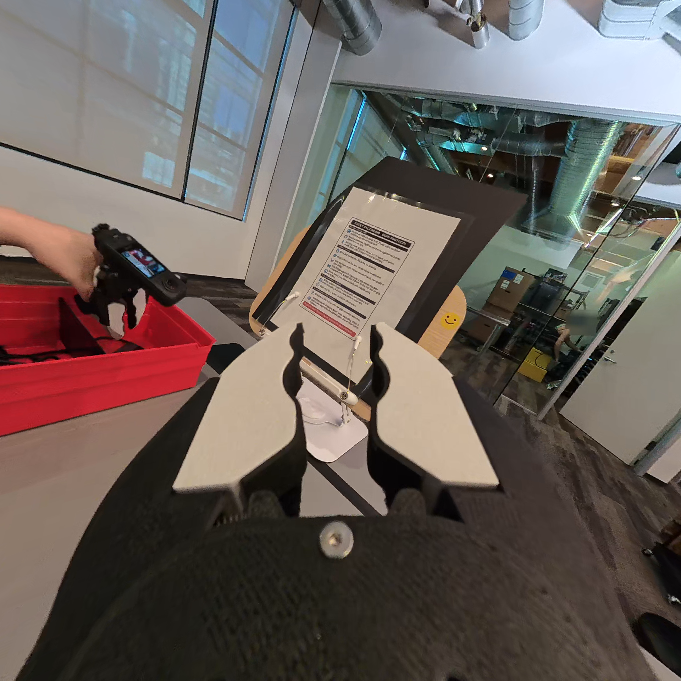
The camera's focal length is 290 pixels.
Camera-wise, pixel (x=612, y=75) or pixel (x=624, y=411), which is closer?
pixel (x=612, y=75)

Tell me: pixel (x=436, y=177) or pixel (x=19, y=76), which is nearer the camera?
pixel (x=436, y=177)

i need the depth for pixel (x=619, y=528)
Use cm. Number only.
192

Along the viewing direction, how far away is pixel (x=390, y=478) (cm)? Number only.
7

